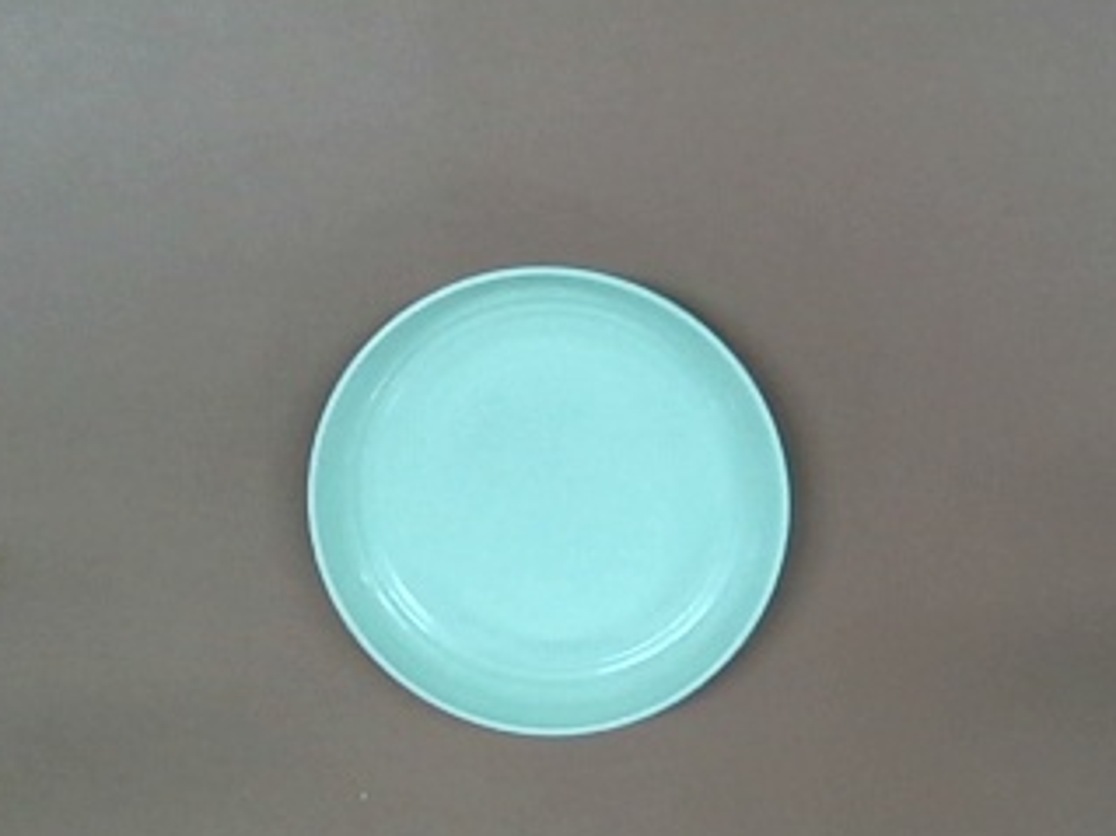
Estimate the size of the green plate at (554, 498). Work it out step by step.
Real size ≈ 20.0 cm
Edges: (309, 501), (792, 501)
Apparent size = 792 - 309 = 483 px
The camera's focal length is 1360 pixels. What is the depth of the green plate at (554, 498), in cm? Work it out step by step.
Distance = focal length · real size / apparent size = 1360 · 20.0 / 483 = 56.3 cm
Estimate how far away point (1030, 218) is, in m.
0.558
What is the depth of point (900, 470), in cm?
57.7
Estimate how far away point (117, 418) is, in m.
0.583
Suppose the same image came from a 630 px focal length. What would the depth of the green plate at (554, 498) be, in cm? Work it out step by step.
Distance = focal length · real size / apparent size = 630 · 20.0 / 483 = 26.1 cm
